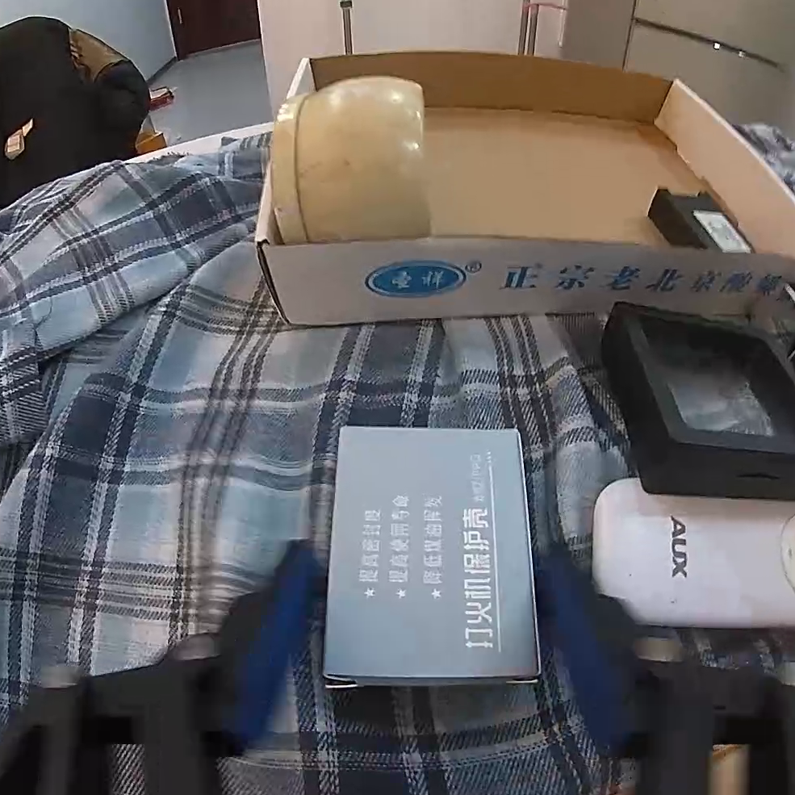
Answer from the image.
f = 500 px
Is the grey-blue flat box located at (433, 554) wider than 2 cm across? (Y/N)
Y.
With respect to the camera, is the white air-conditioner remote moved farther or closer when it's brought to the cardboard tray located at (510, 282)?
Farther.
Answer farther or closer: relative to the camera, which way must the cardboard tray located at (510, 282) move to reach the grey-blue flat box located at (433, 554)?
Closer.
